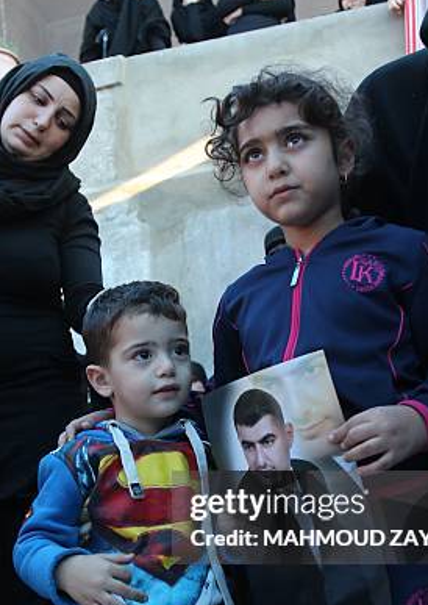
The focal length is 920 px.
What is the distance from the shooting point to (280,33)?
17.2 ft

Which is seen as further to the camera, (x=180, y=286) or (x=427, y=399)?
(x=180, y=286)

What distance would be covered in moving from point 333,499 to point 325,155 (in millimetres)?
602

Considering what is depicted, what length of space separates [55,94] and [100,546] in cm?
110

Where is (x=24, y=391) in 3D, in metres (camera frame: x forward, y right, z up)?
(2.11, -0.44, -0.20)

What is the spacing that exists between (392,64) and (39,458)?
3.75 ft

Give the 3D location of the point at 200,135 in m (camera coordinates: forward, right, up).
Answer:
(5.17, -0.07, 0.92)

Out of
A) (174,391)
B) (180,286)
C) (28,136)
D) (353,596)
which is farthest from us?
(180,286)

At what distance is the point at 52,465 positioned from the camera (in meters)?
1.66

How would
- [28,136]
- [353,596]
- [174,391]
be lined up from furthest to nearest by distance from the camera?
1. [28,136]
2. [174,391]
3. [353,596]

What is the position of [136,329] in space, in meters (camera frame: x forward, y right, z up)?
(1.70, -0.14, -0.05)

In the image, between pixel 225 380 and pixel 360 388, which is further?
pixel 225 380

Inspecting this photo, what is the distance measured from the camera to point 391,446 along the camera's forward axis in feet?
4.27

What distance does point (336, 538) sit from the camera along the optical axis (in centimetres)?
139

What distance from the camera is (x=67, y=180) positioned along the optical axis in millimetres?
2277

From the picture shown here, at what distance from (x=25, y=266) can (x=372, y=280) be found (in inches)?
37.3

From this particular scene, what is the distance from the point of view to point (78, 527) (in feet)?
5.32

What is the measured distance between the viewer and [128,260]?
506cm

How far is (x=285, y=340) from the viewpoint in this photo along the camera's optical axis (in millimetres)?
1519

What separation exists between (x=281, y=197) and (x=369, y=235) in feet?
0.53

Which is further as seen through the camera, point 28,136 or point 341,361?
point 28,136

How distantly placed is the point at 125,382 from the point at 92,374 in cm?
10

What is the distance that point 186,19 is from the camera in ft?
21.6
